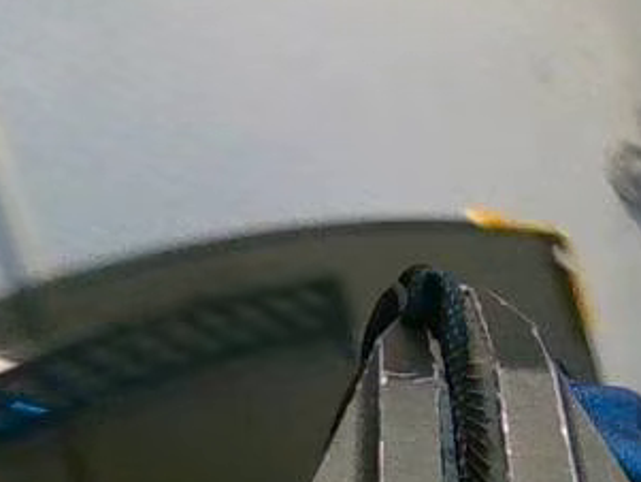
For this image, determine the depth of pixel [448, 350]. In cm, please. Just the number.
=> 8.9
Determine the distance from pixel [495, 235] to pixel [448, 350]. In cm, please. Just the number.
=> 31.7
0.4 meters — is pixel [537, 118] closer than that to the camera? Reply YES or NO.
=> NO
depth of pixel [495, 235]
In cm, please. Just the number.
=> 39.8
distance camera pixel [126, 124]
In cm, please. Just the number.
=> 42.4
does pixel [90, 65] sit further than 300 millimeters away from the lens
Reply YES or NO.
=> YES
